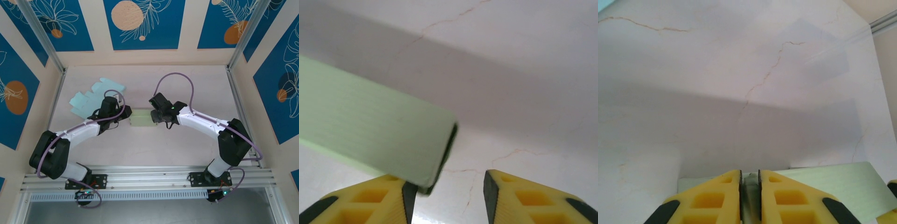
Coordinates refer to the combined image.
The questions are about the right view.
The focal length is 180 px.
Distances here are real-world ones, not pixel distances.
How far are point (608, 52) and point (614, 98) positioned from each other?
0.132 ft

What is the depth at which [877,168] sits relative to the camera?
0.43 meters

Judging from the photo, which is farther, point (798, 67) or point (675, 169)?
point (798, 67)

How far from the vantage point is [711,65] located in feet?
0.70

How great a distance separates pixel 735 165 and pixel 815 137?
16.2 cm

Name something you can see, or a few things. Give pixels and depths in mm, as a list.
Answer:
- paper box [832,182]: 131 mm

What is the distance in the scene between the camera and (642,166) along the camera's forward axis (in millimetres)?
151

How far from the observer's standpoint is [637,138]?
0.505 ft

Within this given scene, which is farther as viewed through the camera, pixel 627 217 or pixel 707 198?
pixel 627 217

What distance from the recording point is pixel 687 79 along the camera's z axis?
0.19 metres

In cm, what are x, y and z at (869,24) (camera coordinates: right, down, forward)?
(42.3, -30.2, 63.3)

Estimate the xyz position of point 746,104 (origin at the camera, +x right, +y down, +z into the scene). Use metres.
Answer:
(-0.001, -0.009, 0.232)

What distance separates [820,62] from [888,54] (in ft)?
1.51

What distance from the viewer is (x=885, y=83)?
643 millimetres

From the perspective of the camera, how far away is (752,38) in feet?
0.86

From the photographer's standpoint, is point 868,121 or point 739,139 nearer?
point 739,139

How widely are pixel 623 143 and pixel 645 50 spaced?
0.09m

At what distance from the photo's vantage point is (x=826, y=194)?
66 millimetres
